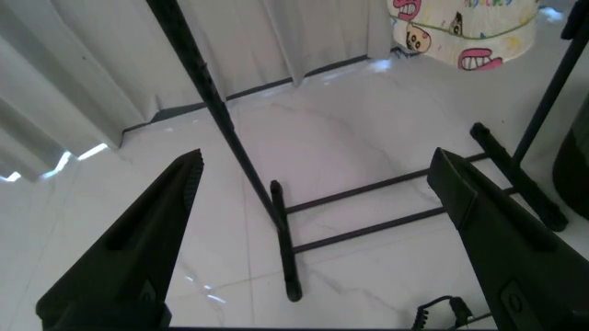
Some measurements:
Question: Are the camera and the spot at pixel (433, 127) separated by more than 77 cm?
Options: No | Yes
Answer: Yes

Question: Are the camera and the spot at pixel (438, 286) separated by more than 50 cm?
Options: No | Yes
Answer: Yes

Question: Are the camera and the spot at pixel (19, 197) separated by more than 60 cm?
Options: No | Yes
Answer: Yes

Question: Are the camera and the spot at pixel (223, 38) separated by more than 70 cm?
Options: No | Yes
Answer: Yes

